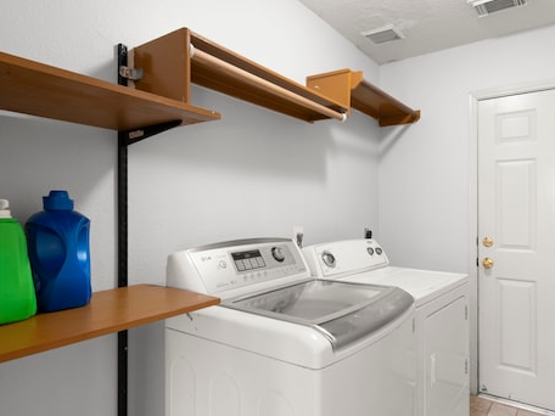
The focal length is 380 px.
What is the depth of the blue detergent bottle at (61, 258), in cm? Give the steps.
Edges: (52, 190), (69, 308)
Real span ≈ 32.4 cm
Apparent span = sqrt((69 - 52)^2 + (308 - 190)^2) = 119 px
Distance from the camera = focal length * real span / apparent span = 380 * 32.4 / 119 = 103.5 cm
